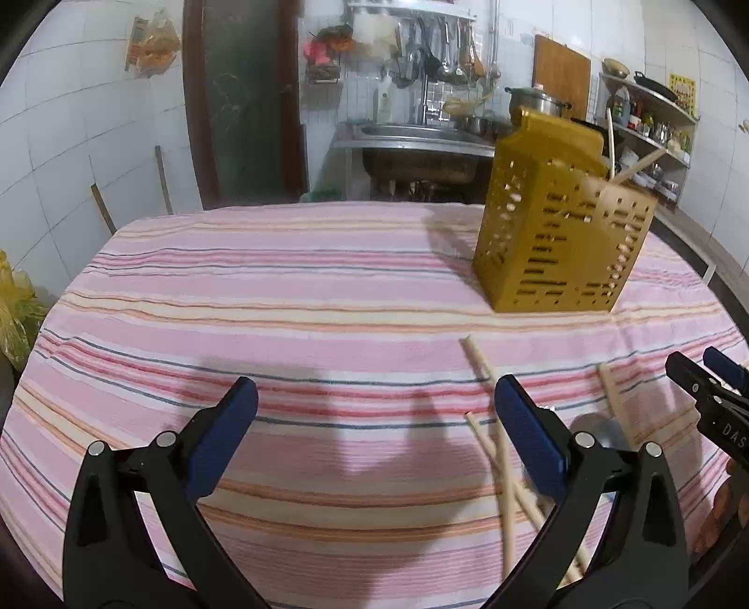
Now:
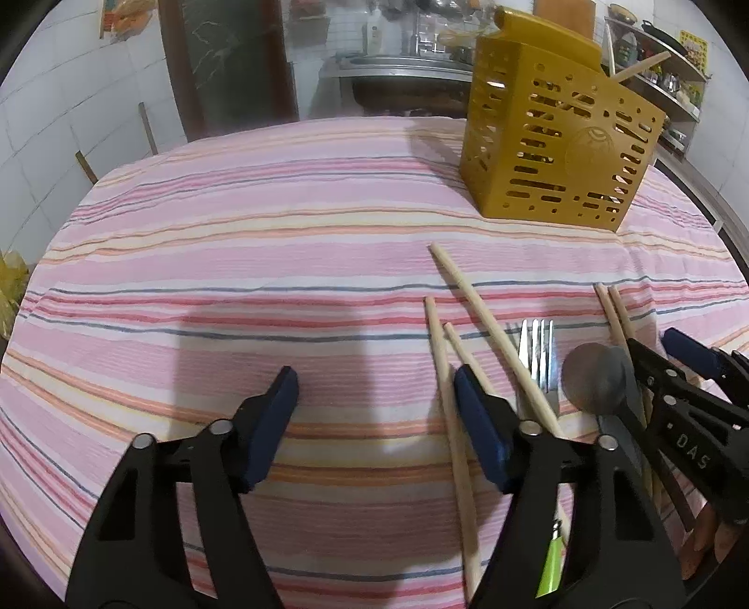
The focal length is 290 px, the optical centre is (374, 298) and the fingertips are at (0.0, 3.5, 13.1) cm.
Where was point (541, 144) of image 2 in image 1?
[548, 249]
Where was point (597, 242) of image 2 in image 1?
[591, 326]
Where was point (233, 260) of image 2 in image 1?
[278, 349]
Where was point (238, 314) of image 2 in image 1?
[287, 402]
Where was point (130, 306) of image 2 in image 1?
[169, 378]
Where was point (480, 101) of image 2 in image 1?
[496, 206]
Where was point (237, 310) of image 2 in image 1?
[287, 398]
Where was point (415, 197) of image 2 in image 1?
[436, 297]
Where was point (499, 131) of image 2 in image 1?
[513, 239]
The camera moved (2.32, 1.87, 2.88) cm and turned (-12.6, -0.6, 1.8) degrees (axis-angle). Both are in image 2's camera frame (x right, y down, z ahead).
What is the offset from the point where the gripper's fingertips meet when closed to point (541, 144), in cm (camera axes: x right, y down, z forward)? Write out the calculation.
In image 1: (548, 249)
Lens distortion: too large to triangulate
Depth by eye ≈ 14.5 cm
Right of the camera ≈ 10.8 cm
Down from the camera ≈ -9.9 cm
Offset = (right, down, depth) − fingertips = (10.8, -9.9, 14.5) − (0.0, 3.5, 13.1) = (10.8, -13.4, 1.4) cm
Would the fingertips close on that exact spot? no
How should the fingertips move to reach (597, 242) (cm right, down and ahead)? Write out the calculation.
In image 1: (591, 326)
Lens distortion: too large to triangulate
Depth by eye ≈ 18.0 cm
Right of the camera ≈ 18.1 cm
Down from the camera ≈ -4.5 cm
Offset = (right, down, depth) − fingertips = (18.1, -4.5, 18.0) − (0.0, 3.5, 13.1) = (18.1, -8.0, 4.9) cm
Would the fingertips close on that exact spot? no
